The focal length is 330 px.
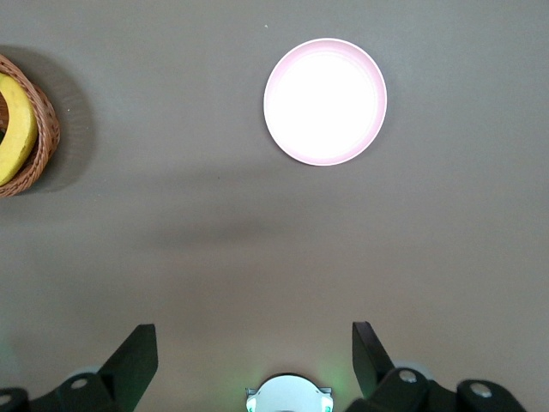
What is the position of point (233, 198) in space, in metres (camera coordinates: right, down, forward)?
(-0.078, -0.016, 0.606)

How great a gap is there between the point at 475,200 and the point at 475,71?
21.4cm

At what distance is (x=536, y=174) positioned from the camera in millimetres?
561

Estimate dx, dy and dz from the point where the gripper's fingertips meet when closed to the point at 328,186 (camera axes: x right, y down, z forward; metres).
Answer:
(0.102, -0.096, 0.425)

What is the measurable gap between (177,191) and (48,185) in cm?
25.1

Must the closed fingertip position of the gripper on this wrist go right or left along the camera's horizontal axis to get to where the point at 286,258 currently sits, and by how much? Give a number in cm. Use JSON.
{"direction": "right", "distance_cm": 2.9}

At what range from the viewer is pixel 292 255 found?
62.7 cm

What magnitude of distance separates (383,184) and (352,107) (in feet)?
0.469

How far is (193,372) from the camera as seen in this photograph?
0.712 m

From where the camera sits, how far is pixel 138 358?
12.9cm

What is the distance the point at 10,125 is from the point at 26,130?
23mm

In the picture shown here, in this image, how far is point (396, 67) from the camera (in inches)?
20.93

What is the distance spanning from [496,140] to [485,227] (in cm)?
15.3

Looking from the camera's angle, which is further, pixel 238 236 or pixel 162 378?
pixel 162 378

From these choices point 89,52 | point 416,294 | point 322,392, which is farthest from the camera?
point 322,392

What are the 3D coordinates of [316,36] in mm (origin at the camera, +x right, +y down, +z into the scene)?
(63, -273, 528)

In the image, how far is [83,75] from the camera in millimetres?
565

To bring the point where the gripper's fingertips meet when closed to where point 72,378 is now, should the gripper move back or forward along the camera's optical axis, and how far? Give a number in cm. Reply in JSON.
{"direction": "back", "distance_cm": 6.0}

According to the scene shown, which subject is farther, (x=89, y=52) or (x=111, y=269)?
(x=111, y=269)

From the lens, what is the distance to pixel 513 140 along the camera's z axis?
54.9 centimetres

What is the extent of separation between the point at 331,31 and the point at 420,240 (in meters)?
0.392

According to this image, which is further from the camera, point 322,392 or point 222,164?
point 322,392

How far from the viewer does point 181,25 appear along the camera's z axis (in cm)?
53.5

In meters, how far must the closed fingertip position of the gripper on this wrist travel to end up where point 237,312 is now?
0.529

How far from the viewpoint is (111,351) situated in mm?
711

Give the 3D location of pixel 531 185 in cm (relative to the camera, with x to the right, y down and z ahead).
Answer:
(43.9, -3.7, 56.6)

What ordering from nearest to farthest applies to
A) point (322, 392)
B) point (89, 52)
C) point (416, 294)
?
point (89, 52)
point (416, 294)
point (322, 392)
